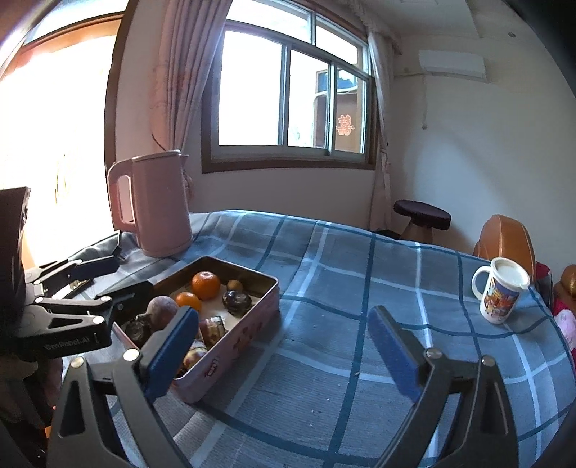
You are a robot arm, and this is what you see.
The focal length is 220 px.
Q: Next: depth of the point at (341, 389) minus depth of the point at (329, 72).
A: approximately -1.29 meters
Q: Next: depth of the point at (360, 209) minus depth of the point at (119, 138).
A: approximately 1.51 meters
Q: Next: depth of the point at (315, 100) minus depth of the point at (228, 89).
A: approximately 0.46 meters
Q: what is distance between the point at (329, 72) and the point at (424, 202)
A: approximately 1.73 meters
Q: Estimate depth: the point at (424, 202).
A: approximately 2.12 meters
